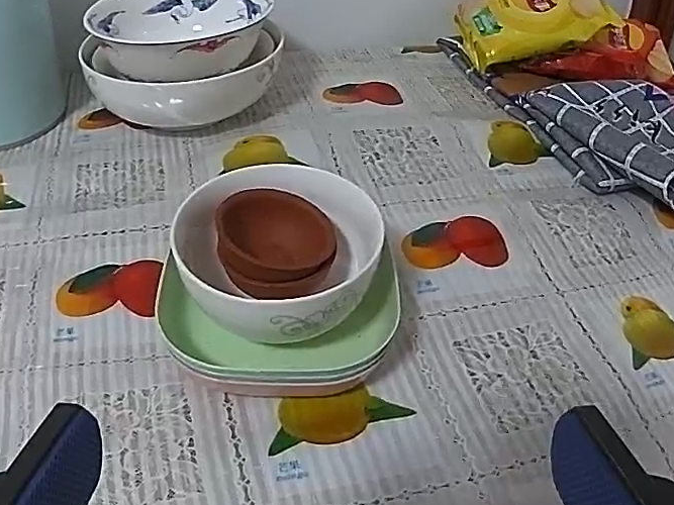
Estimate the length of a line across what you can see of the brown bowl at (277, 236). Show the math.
Physical size ≈ 7.0 cm
Edges: (217, 236), (335, 236)
Size in the image = 335 − 217 = 118 px
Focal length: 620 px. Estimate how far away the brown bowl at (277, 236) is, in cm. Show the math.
Distance = focal length × physical size / size in the image = 620 × 7.0 / 118 = 36.8 cm
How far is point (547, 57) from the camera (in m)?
0.665
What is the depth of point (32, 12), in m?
0.489
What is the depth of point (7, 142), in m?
0.527
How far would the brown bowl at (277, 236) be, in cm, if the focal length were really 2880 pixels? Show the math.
Distance = focal length × physical size / size in the image = 2880 × 7.0 / 118 = 170.8 cm
